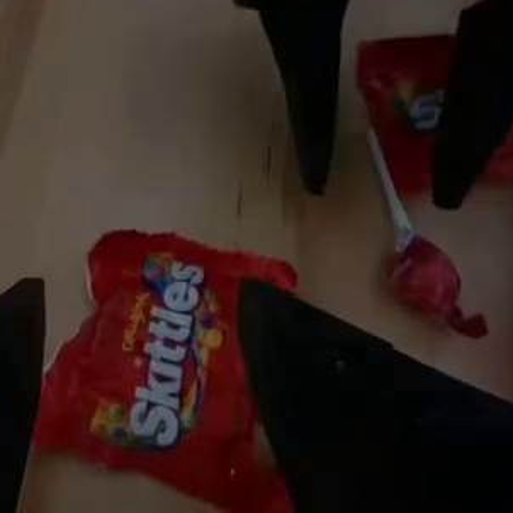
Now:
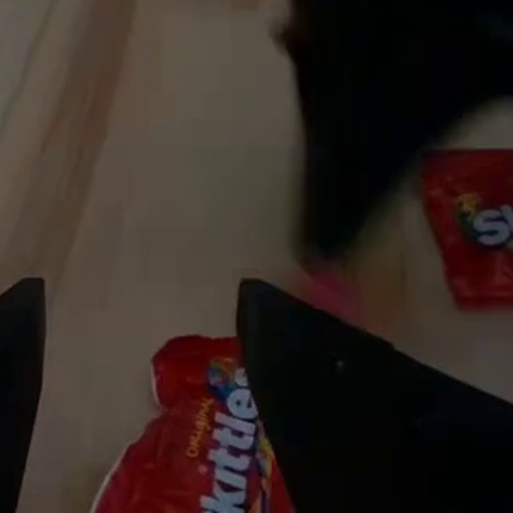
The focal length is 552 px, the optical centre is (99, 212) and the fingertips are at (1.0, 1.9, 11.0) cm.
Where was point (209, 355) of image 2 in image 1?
[146, 251]
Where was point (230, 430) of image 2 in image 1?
[166, 323]
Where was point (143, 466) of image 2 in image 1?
[78, 361]
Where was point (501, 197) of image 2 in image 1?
[436, 81]
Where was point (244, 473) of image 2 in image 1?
[179, 363]
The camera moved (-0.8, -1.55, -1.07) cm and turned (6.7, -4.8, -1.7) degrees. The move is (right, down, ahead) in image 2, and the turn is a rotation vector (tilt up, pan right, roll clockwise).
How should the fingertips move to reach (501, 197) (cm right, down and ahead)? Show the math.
Same point in image 1: (436, 81)
Lens distortion: small
Without the rotation = (436, 81) rotated by (-6.7, 4.8, 1.7) degrees = (498, 153)
Parallax in y = 153 − 197 = -44 px
Pixels from centre = 153 − 212 = -59 px
Depth = (focal length × move down − pixels from centre × move ahead) ÷ parallax = (552 × (-1.55) − (-59) × (-1.07)) ÷ (-44) = (-855.6 − 63.13) ÷ (-44) = -918.73 ÷ (-44) = 20.9 cm
Right of the camera ≈ 15.4 cm
Down from the camera ≈ -0.6 cm
From the fingertips = (right, down, depth) − fingertips = (15.4, -0.6, 20.9) − (1.0, 1.9, 11.0) = (14.4, -2.5, 9.9) cm
Between the fingers? no
